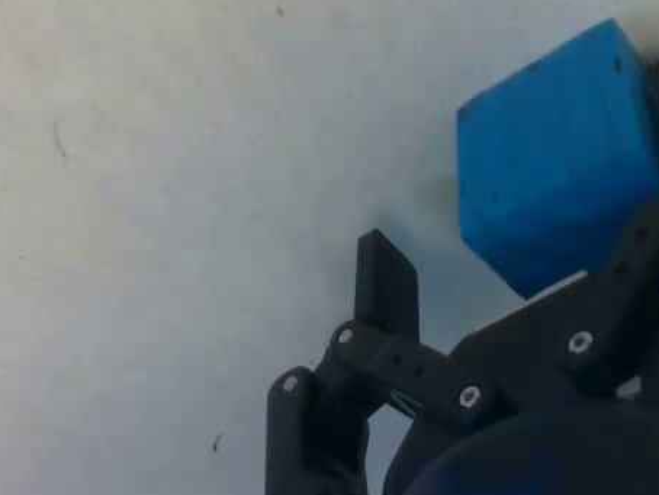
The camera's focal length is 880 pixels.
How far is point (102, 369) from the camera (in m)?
0.34
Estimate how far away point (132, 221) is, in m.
0.28
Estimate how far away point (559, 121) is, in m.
0.21
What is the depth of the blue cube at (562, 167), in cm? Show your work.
True size ≈ 5.1 cm
Opposite edges: (460, 228), (651, 115)
Apparent size = √((651 − 460)² + (228 − 115)²) = 222 px
Distance from the camera = focal length × true size / apparent size = 880 × 5.1 / 222 = 20.2 cm
